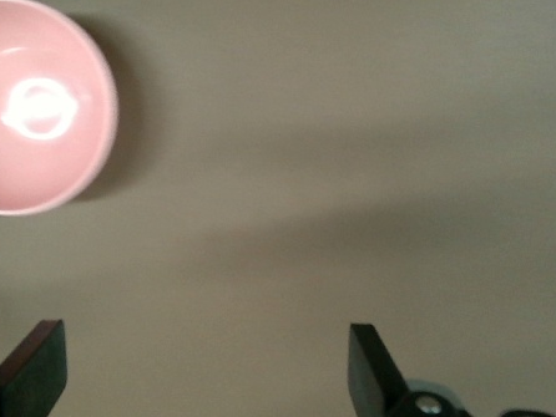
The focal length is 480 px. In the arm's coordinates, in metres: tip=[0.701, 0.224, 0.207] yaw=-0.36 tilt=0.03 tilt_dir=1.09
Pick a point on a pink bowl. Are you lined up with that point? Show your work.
Pink bowl: at (6, 107)
Spot straight below the gripper: (225, 217)
Offset right in the picture ≈ -0.151 m
Offset up in the picture ≈ 0.083 m
Picture right, in the arm's axes = (cos(yaw), sin(yaw)) = (cos(-0.36), sin(-0.36)) = (0.936, -0.352)
Picture up, in the arm's axes = (-sin(yaw), cos(yaw)) = (0.352, 0.936)
Move = offset right × picture right + offset up × picture up = -0.151 × (0.936, -0.352) + 0.083 × (0.352, 0.936) = (-0.112, 0.131) m
Target = tip + move = (0.701, 0.224) + (-0.112, 0.131) = (0.589, 0.355) m
Distance to move = √((-0.112)² + 0.131²) = 0.172 m
Lined up (within 0.02 m)? 0.172 ≥ 0.02, so no
